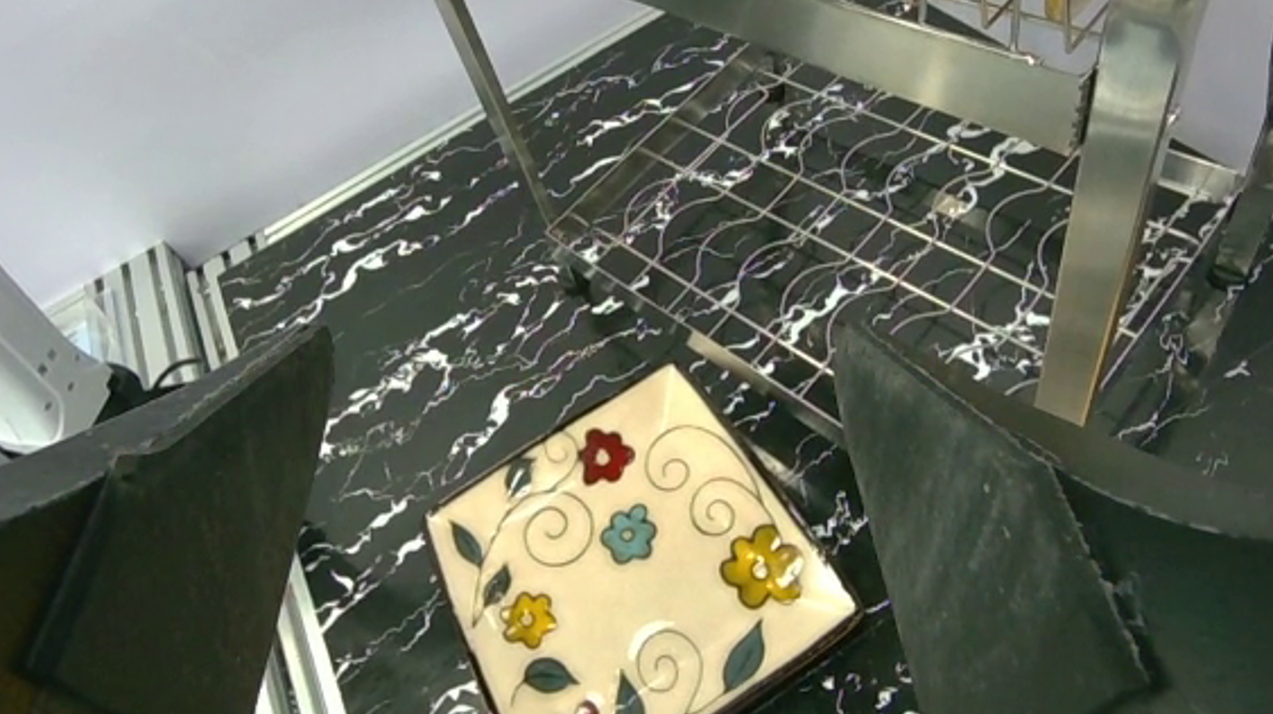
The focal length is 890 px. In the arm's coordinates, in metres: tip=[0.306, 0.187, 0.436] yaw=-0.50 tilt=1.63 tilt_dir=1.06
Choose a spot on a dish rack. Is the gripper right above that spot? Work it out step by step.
Dish rack: at (1100, 220)
Where the gripper would land: below the image
Gap right in the image ≈ 0.136 m
Gap up in the image ≈ 0.103 m
Image right, in the arm's axes = (cos(yaw), sin(yaw)) = (cos(-0.50), sin(-0.50)) = (0.878, -0.479)
Image up, in the arm's axes = (-sin(yaw), cos(yaw)) = (0.479, 0.878)
Move = gap right * image right + gap up * image up = 0.136 * (0.878, -0.479) + 0.103 * (0.479, 0.878) = (0.169, 0.025) m
Target = tip + move = (0.306, 0.187) + (0.169, 0.025) = (0.475, 0.212) m
Distance to move = sqrt(0.169^2 + 0.025^2) = 0.171 m
Lined up (within 0.02 m)? 0.171 >= 0.02, so no
